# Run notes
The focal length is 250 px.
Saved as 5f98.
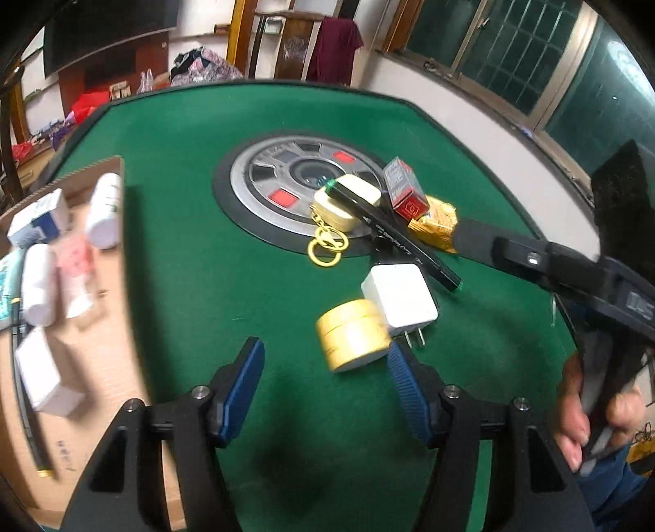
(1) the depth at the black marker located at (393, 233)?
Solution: The depth of the black marker located at (393, 233) is 19.8cm.
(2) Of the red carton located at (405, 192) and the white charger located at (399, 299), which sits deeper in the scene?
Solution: Of the red carton located at (405, 192) and the white charger located at (399, 299), the more remote from the camera is the red carton.
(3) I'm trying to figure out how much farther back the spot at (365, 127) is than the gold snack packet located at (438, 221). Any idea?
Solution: Along the optical axis, the spot at (365, 127) is offset behind the gold snack packet located at (438, 221) by 16.5cm.
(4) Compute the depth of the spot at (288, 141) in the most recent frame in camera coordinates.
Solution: The scene depth at the spot at (288, 141) in the most recent frame is 29.7cm.
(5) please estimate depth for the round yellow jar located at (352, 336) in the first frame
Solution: The scene depth at the round yellow jar located at (352, 336) in the first frame is 13.4cm.
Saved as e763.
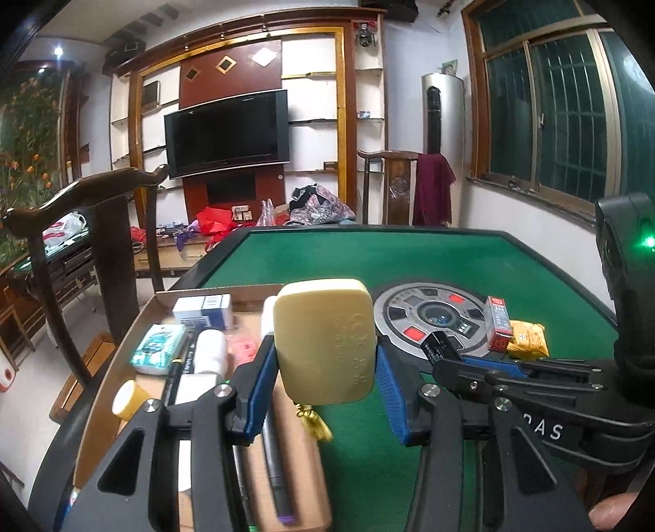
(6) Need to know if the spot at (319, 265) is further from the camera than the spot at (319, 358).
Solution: yes
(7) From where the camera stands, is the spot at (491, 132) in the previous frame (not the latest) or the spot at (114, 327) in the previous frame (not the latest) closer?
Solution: Of the spot at (114, 327) in the previous frame (not the latest) and the spot at (491, 132) in the previous frame (not the latest), the one nearer the lens is the spot at (114, 327) in the previous frame (not the latest).
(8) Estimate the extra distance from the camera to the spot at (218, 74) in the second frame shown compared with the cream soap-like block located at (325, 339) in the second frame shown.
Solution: Depth-wise, the spot at (218, 74) in the second frame shown exceeds the cream soap-like block located at (325, 339) in the second frame shown by 152.5cm.
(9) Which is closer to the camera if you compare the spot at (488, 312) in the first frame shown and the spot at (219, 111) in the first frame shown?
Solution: Between the spot at (488, 312) in the first frame shown and the spot at (219, 111) in the first frame shown, the lens is nearest to the spot at (488, 312) in the first frame shown.
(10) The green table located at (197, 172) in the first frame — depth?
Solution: From where the picture was taken, the green table located at (197, 172) in the first frame is about 23.0cm away.
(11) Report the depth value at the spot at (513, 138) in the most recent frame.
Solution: The distance from the camera to the spot at (513, 138) in the most recent frame comes out to 128.6cm.
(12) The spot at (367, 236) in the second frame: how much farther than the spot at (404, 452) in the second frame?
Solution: The spot at (367, 236) in the second frame is farther from the camera than the spot at (404, 452) in the second frame by 48.8cm.
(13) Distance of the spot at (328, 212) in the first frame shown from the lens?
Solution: From the look of it, the spot at (328, 212) in the first frame shown is 21.3cm from the camera.
